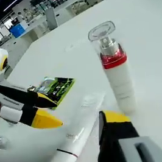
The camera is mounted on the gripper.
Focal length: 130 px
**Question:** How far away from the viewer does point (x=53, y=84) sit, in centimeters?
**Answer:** I'd estimate 43.3 cm.

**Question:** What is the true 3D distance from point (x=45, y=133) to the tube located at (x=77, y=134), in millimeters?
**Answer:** That's roughly 87 mm.

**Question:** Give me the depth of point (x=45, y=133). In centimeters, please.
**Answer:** Close to 28.8 cm.

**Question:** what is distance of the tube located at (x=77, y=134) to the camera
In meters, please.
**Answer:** I'd say 0.252 m.

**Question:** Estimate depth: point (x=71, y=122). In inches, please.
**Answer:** It's roughly 11.2 in from the lens.

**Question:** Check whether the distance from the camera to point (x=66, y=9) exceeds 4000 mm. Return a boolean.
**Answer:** false

